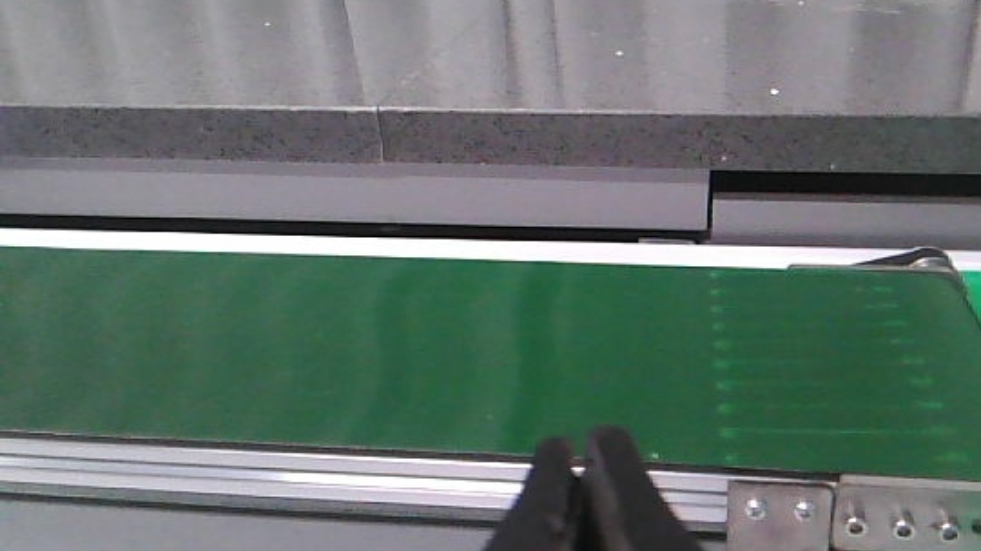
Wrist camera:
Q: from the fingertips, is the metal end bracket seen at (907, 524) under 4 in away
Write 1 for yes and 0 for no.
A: 0
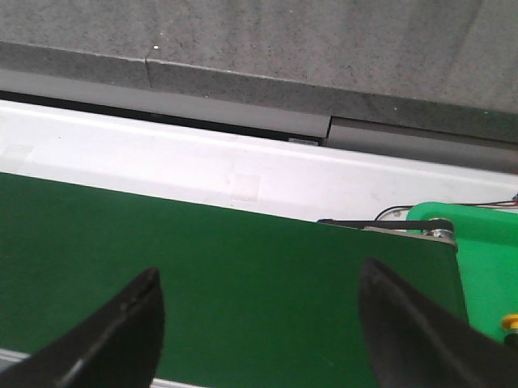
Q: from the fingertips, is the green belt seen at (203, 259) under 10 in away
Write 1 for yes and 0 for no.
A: 1
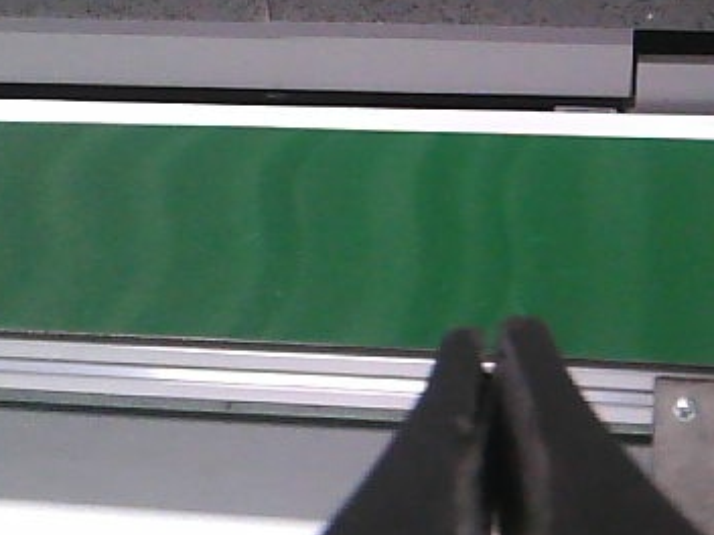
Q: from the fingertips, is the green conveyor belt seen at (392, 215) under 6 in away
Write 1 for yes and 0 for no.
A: 0
